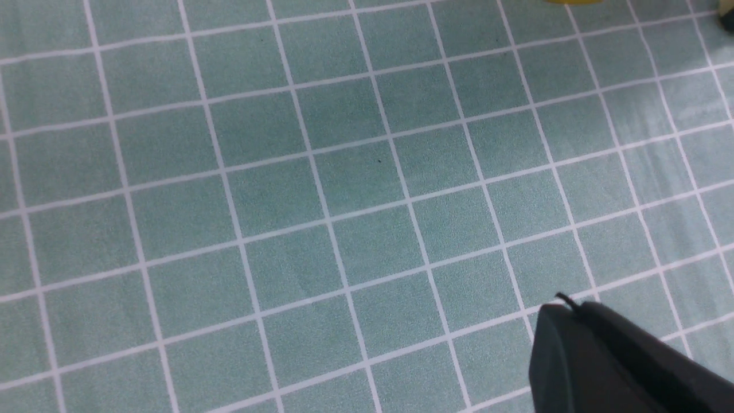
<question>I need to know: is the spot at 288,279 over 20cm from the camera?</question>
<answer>Yep</answer>
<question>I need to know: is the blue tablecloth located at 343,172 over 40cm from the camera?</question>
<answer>Nope</answer>
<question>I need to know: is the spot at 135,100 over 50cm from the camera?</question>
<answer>Nope</answer>
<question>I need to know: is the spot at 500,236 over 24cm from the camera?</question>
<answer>Yep</answer>
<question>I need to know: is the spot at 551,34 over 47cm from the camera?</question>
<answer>Nope</answer>
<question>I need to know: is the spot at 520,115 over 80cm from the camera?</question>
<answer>Nope</answer>
